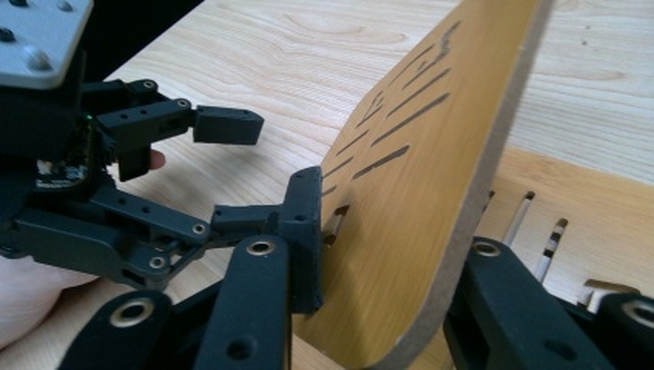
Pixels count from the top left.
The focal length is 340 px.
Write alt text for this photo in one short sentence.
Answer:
Black robotic grippers work around a tilted wooden board with slots, above a light wood-grain table.
distance camera the slotted board seen at (x=417, y=154)
Answer:
3.2 inches
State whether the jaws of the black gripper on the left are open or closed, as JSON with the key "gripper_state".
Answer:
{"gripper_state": "open"}
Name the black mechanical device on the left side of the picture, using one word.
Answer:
Gripper
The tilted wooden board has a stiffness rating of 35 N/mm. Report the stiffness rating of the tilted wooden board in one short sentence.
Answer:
The tilted wooden board has a stiffness rating of 35 N/mm.
the depth at the surface at (x=542, y=124)?
Answer:
6.9 inches
